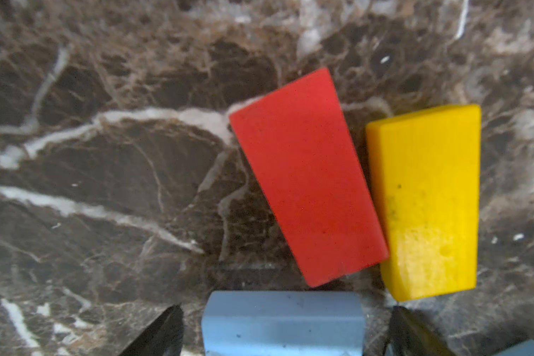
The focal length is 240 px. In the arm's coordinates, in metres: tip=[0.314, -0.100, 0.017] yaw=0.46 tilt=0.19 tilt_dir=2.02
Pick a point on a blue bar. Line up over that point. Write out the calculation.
Blue bar: at (281, 335)
Where the gripper would land: (286, 319)
Offset right in the picture ≈ -0.002 m
Offset up in the picture ≈ 0.000 m
Picture right, in the arm's axes = (cos(yaw), sin(yaw)) = (cos(0.46), sin(0.46)) = (0.896, 0.444)
Picture up, in the arm's axes = (-sin(yaw), cos(yaw)) = (-0.444, 0.896)
Move = offset right * picture right + offset up * picture up = -0.002 * (0.896, 0.444) + 0.000 * (-0.444, 0.896) = (-0.002, -0.001) m
Target = tip + move = (0.314, -0.100) + (-0.002, -0.001) = (0.312, -0.101) m
Distance to move = sqrt((-0.002)^2 + (-0.001)^2) = 0.002 m
Lined up already (within 0.02 m)? 0.002 < 0.02, so yes
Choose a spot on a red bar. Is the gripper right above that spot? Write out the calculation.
Red bar: at (307, 176)
Where the gripper would land: (286, 319)
Offset right in the picture ≈ 0.006 m
Offset up in the picture ≈ 0.057 m
Picture right, in the arm's axes = (cos(yaw), sin(yaw)) = (cos(0.46), sin(0.46)) = (0.896, 0.444)
Picture up, in the arm's axes = (-sin(yaw), cos(yaw)) = (-0.444, 0.896)
Move = offset right * picture right + offset up * picture up = 0.006 * (0.896, 0.444) + 0.057 * (-0.444, 0.896) = (-0.020, 0.054) m
Target = tip + move = (0.314, -0.100) + (-0.020, 0.054) = (0.294, -0.046) m
Distance to move = sqrt((-0.020)^2 + 0.054^2) = 0.058 m
Lined up (within 0.02 m)? 0.058 >= 0.02, so no
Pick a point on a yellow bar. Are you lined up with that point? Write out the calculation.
Yellow bar: at (426, 201)
Where the gripper would land: (286, 319)
Offset right in the picture ≈ 0.042 m
Offset up in the picture ≈ 0.049 m
Picture right, in the arm's axes = (cos(yaw), sin(yaw)) = (cos(0.46), sin(0.46)) = (0.896, 0.444)
Picture up, in the arm's axes = (-sin(yaw), cos(yaw)) = (-0.444, 0.896)
Move = offset right * picture right + offset up * picture up = 0.042 * (0.896, 0.444) + 0.049 * (-0.444, 0.896) = (0.016, 0.063) m
Target = tip + move = (0.314, -0.100) + (0.016, 0.063) = (0.330, -0.037) m
Distance to move = sqrt(0.016^2 + 0.063^2) = 0.065 m
Lined up (within 0.02 m)? 0.065 >= 0.02, so no
